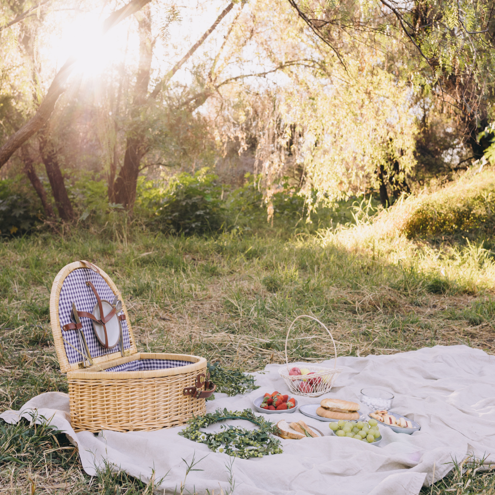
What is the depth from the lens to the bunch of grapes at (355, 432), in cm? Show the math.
Edge pixels: (329, 428), (378, 426)
True span across the view ≈ 22.9 cm
Apparent span = sqrt((378 - 329)^2 + (428 - 426)^2) = 49 px
Focal length ≈ 450 px
Distance = focal length * true span / apparent span = 450 * 22.9 / 49 = 210.3 cm
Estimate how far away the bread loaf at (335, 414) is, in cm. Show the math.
Edge pixels: (315, 411), (359, 417)
True span across the view ≈ 22.6 cm
Apparent span = sqrt((359 - 315)^2 + (417 - 411)^2) = 44 px
Distance = focal length * true span / apparent span = 450 * 22.6 / 44 = 231.1 cm
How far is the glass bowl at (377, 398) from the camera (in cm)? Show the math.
Edge pixels: (360, 394), (391, 403)
True span across the view ≈ 18.2 cm
Apparent span = sqrt((391 - 360)^2 + (403 - 394)^2) = 32 px
Distance = focal length * true span / apparent span = 450 * 18.2 / 32 = 255.9 cm
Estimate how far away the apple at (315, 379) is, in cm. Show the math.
Edge pixels: (307, 379), (321, 379)
True span across the view ≈ 8.4 cm
Apparent span = 321 - 307 = 14 px
Distance = focal length * true span / apparent span = 450 * 8.4 / 14 = 270.0 cm
